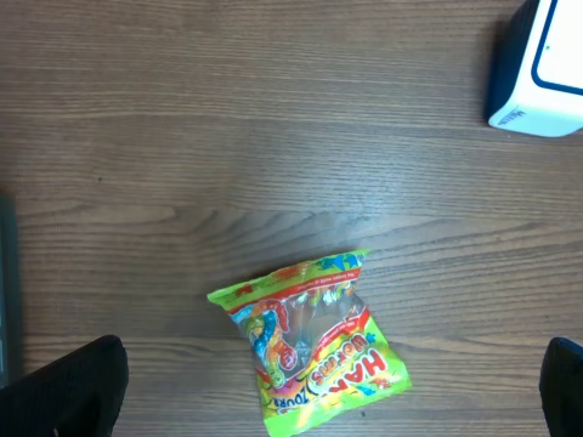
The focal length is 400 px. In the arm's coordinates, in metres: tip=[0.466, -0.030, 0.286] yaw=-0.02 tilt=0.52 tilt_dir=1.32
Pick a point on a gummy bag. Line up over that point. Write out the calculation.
Gummy bag: at (330, 369)
Going straight down, the gripper lands at: (290, 273)
Offset right in the picture ≈ 0.038 m
Offset up in the picture ≈ -0.088 m
Picture right, in the arm's axes = (cos(yaw), sin(yaw)) = (cos(-0.02), sin(-0.02)) = (1.000, -0.020)
Picture up, in the arm's axes = (-sin(yaw), cos(yaw)) = (0.020, 1.000)
Move = offset right · picture right + offset up · picture up = 0.038 · (1.000, -0.020) + (-0.088) · (0.020, 1.000) = (0.036, -0.089) m
New position = tip + move = (0.466, -0.030) + (0.036, -0.089) = (0.502, -0.119) m
Length of the move = √(0.036² + (-0.089)²) = 0.096 m
Lined up before moving (within 0.02 m)? 0.096 ≥ 0.02, so no
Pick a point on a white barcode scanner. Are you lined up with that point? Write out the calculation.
White barcode scanner: at (562, 47)
Going straight down, the gripper lands at: (290, 273)
Offset right in the picture ≈ 0.231 m
Offset up in the picture ≈ 0.198 m
Picture right, in the arm's axes = (cos(yaw), sin(yaw)) = (cos(-0.02), sin(-0.02)) = (1.000, -0.020)
Picture up, in the arm's axes = (-sin(yaw), cos(yaw)) = (0.020, 1.000)
Move = offset right · picture right + offset up · picture up = 0.231 · (1.000, -0.020) + 0.198 · (0.020, 1.000) = (0.235, 0.193) m
New position = tip + move = (0.466, -0.030) + (0.235, 0.193) = (0.701, 0.163) m
Length of the move = √(0.235² + 0.193²) = 0.304 m
Lined up (within 0.02 m)? 0.304 ≥ 0.02, so no
